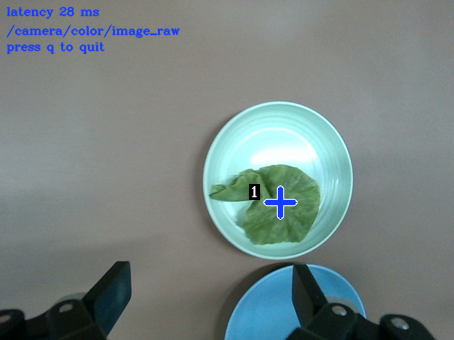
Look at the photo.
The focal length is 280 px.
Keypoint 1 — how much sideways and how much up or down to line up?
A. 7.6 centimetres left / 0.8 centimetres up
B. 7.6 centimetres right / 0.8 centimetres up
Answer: B. 7.6 centimetres right / 0.8 centimetres up
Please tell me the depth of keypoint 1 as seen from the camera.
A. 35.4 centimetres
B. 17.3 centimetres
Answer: A. 35.4 centimetres
